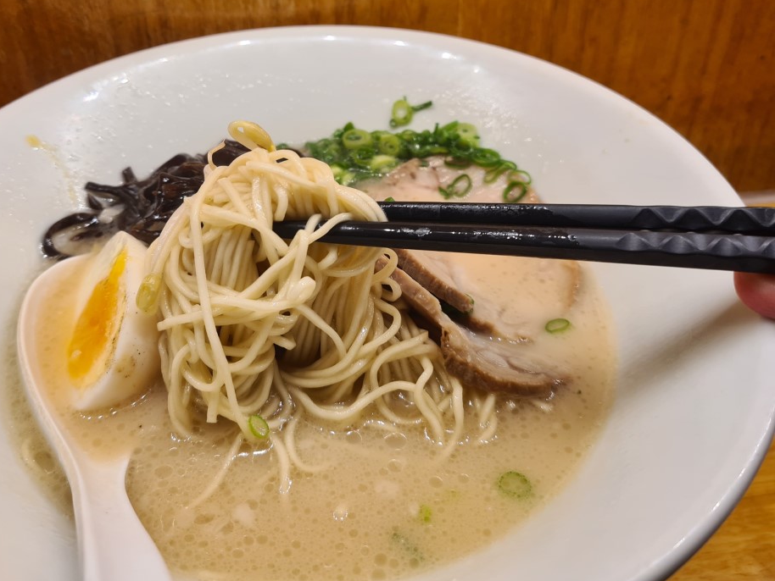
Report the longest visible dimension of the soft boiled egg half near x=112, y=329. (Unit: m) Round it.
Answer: Around 0.05 metres long.
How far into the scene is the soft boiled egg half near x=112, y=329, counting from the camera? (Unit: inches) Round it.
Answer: I'd say 9 inches.
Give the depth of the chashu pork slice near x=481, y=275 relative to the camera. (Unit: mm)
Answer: I'd estimate 258 millimetres.
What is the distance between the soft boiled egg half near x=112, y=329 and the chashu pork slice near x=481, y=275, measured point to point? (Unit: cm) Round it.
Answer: Straight line: 11 centimetres.
